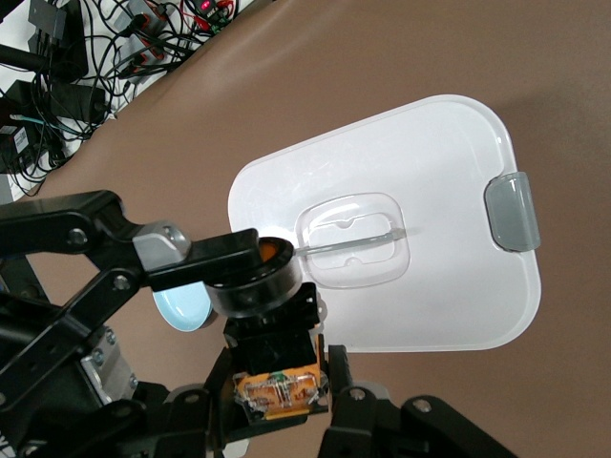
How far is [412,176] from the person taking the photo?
35.1 centimetres

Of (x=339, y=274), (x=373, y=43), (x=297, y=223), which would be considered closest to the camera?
(x=339, y=274)

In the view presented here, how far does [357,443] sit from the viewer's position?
0.09 metres

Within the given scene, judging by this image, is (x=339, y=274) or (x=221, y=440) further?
(x=339, y=274)

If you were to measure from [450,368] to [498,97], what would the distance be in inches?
13.99

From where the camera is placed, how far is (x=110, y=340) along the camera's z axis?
0.472 feet

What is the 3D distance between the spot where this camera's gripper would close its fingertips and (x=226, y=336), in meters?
0.04

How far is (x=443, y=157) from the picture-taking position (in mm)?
335

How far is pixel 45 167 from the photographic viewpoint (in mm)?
1046

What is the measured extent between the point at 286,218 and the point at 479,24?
0.33 m

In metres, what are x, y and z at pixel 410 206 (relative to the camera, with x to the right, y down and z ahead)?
(0.099, -0.023, 0.354)

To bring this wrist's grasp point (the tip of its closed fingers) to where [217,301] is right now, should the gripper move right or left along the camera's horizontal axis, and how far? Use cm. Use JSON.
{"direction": "left", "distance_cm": 2.1}

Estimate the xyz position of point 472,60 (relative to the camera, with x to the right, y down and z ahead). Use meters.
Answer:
(0.202, -0.209, 0.450)

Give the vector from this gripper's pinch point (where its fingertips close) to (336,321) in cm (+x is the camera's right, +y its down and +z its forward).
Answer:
(4.3, 4.1, 24.8)

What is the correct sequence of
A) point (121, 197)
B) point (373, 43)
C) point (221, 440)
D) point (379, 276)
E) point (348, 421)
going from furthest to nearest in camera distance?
point (121, 197), point (373, 43), point (379, 276), point (221, 440), point (348, 421)

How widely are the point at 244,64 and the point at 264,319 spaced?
1.964ft

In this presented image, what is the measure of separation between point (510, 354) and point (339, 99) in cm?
41.6

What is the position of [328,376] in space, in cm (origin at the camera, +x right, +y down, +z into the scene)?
(0.8, 5.6, 14.2)

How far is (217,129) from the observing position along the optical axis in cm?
67.6

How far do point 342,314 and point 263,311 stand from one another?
0.29 meters

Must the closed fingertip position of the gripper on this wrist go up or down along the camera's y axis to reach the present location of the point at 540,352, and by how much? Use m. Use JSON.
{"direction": "down", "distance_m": 0.088}

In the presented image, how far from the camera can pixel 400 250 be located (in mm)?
364

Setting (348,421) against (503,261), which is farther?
(503,261)

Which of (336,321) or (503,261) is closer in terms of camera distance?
(503,261)

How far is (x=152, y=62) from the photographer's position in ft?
2.47

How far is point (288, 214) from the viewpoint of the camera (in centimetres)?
43.7

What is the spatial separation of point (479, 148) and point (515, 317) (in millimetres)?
150
